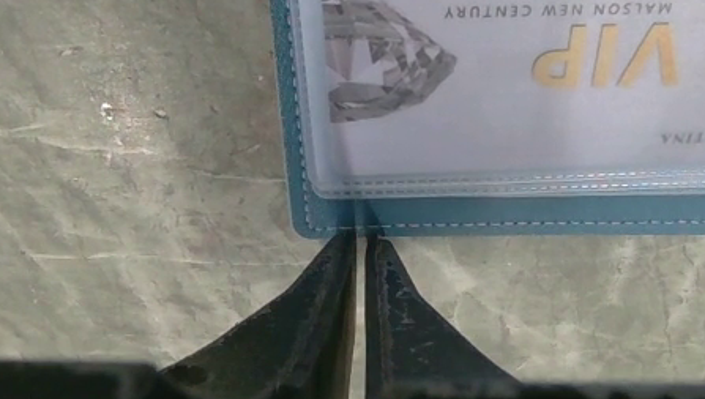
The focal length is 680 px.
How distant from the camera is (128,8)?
12.2 cm

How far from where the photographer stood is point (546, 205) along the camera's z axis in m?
0.139

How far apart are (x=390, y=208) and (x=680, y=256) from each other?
7.4 cm

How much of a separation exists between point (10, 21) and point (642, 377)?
174 millimetres

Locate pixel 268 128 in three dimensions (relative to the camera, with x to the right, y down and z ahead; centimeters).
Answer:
(-1.6, -1.4, 13.7)

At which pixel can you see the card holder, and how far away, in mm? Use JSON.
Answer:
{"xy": [511, 215], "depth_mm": 140}

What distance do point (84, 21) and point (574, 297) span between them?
0.125m

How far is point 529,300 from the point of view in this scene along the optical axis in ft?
0.547

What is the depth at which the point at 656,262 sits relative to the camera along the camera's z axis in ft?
0.524

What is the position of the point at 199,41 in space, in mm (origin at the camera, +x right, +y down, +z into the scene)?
(-28, -29, 126)

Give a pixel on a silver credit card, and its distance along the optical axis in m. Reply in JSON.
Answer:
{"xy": [592, 24], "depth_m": 0.112}

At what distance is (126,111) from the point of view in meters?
0.135

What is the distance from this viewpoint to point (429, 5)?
0.110 m

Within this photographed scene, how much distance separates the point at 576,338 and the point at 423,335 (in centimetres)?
9.9

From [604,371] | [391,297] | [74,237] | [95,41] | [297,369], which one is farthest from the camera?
[604,371]

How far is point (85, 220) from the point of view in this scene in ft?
0.493

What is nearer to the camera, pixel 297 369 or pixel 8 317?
pixel 297 369

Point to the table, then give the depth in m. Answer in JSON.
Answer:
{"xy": [8, 104], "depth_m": 0.134}

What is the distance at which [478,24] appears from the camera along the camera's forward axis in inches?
4.41
